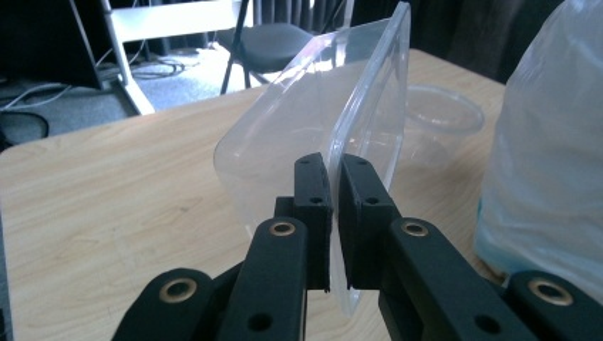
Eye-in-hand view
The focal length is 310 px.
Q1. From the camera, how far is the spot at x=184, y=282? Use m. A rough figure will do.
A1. 0.06 m

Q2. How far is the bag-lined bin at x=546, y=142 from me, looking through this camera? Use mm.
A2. 195 mm

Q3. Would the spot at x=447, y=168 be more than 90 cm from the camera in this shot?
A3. nope

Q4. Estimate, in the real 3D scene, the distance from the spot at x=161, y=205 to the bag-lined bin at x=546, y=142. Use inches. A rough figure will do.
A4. 13 in

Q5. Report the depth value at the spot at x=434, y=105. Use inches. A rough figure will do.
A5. 16 in

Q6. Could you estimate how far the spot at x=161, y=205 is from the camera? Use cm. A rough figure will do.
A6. 32 cm

